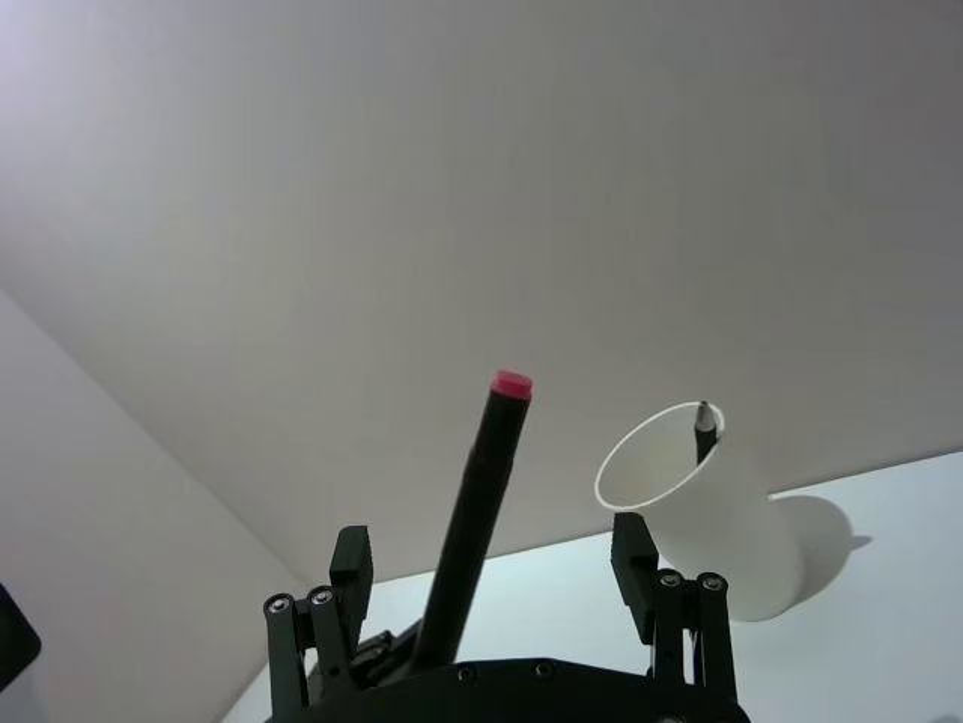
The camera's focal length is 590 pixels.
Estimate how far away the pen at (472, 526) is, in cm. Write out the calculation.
Real size ~ 1.1 cm
Opposite edges: (450, 520), (492, 533)
Apparent size = sqrt((492 - 450)**2 + (533 - 520)**2) = 44 px
Distance from the camera = focal length * real size / apparent size = 590 * 1.1 / 44 = 14.8 cm
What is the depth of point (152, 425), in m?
0.851
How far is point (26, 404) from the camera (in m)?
0.707
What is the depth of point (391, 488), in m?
0.653
